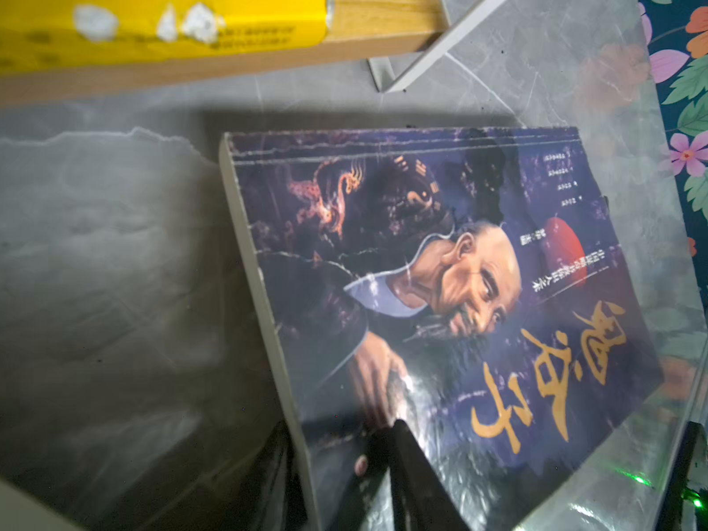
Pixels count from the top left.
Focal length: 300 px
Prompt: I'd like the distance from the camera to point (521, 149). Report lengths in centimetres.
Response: Roughly 15.9 cm

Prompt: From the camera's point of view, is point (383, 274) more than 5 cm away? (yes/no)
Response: Yes

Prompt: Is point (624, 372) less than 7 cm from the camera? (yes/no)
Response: No

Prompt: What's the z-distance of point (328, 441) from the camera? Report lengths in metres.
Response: Roughly 0.081 m

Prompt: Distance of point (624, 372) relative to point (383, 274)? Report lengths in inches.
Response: Roughly 6.7 in

